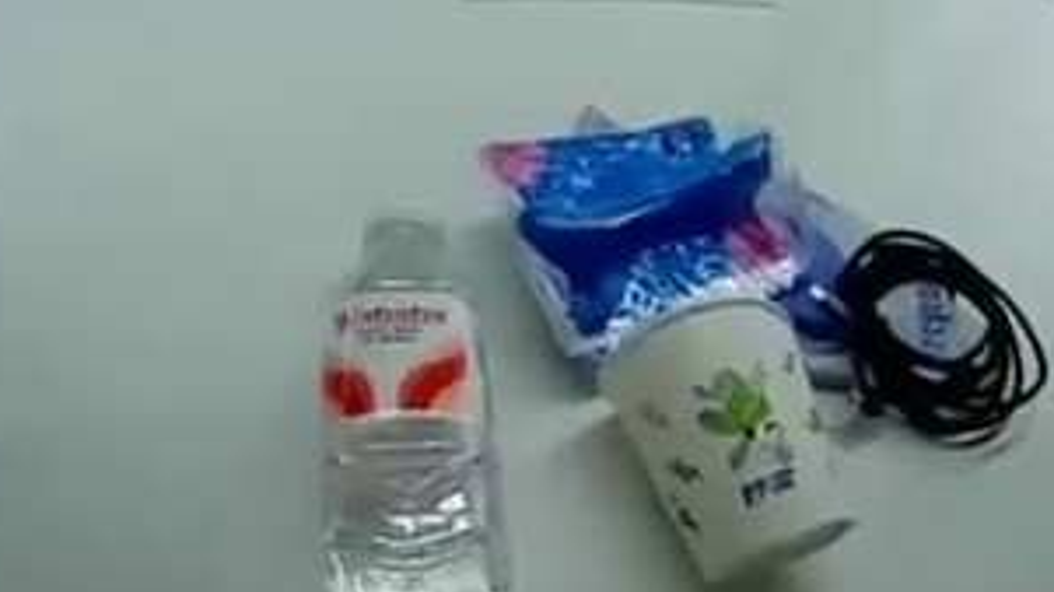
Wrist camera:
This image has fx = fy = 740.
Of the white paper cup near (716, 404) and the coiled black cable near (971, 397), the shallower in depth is the white paper cup.
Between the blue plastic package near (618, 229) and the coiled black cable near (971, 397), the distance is 0.177 m.
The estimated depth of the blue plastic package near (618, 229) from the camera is 0.292 m.
